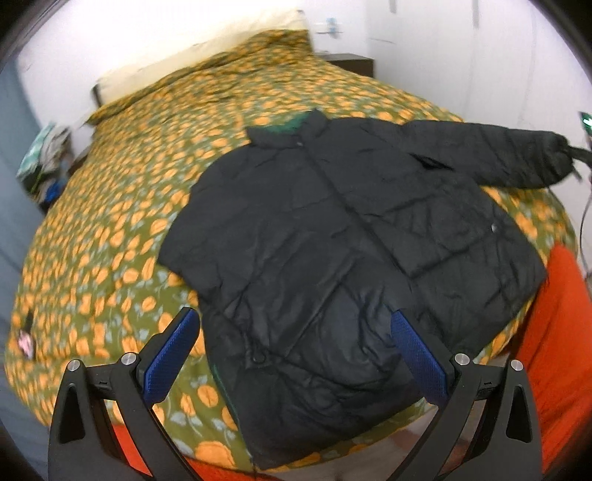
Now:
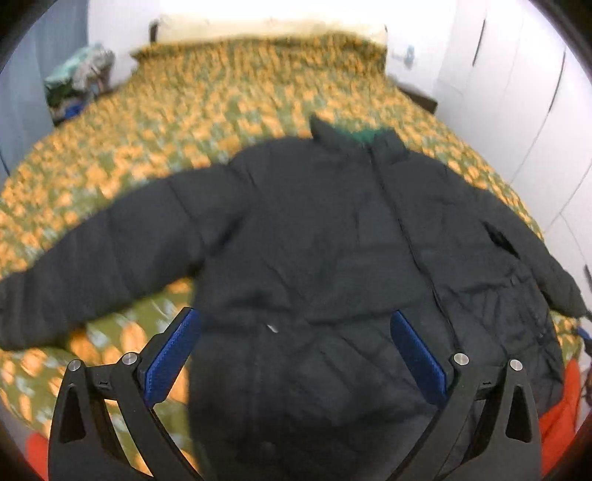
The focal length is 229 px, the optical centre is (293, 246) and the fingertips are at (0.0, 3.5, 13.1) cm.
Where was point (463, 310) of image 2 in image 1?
[389, 226]
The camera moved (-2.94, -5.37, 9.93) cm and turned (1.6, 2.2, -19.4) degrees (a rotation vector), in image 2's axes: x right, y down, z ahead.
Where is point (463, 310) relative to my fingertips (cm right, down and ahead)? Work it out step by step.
In image 1: (389, 226)
Lens distortion: too large to triangulate
Depth: about 21.2 cm
Right of the camera: about 20.4 cm
Down from the camera: about 7.8 cm
From the fingertips = (right, down, depth) - fingertips = (20.4, 7.8, 21.2) - (0.0, 3.5, 13.1) = (20.4, 4.3, 8.1) cm
Is that point where the fingertips would close? no
